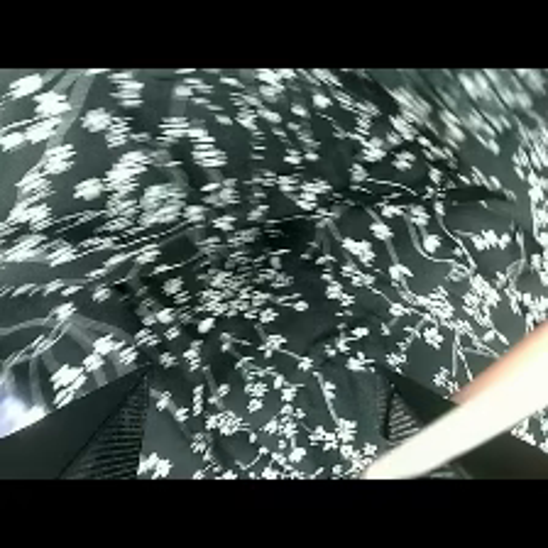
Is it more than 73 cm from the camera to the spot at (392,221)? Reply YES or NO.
NO

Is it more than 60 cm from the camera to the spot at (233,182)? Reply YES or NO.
NO

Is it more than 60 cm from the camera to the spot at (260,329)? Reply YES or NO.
NO

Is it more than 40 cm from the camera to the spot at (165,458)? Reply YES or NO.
NO

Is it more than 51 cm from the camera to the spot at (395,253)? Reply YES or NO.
NO

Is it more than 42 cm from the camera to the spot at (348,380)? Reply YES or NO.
NO

